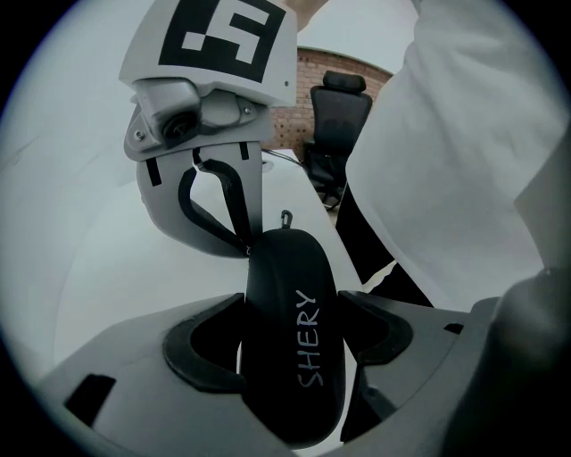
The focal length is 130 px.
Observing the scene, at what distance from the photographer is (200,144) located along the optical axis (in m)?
0.066

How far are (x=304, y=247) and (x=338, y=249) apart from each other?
0.203 ft

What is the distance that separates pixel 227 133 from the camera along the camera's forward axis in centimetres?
7.4

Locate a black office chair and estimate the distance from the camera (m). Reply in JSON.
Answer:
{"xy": [335, 117], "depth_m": 0.857}

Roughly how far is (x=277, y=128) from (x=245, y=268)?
1761 millimetres

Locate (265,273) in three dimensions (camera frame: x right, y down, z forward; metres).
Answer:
(-0.019, 0.037, 0.103)

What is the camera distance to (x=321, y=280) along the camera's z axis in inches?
3.82

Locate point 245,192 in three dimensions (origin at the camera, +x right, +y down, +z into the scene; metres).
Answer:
(-0.035, -0.028, 0.104)

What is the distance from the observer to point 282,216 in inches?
7.18

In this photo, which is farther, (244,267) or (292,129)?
(292,129)

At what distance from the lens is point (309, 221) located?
0.180 meters

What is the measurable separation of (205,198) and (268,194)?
110mm

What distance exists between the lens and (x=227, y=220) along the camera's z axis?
180 millimetres

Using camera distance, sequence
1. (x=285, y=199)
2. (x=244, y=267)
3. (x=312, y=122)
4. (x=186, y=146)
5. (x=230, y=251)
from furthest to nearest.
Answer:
(x=312, y=122) → (x=285, y=199) → (x=244, y=267) → (x=230, y=251) → (x=186, y=146)

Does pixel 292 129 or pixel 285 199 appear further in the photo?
pixel 292 129

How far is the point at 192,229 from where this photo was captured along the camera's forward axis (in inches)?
3.29

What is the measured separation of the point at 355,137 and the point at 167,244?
4.465ft

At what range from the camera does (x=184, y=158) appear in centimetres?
6.4
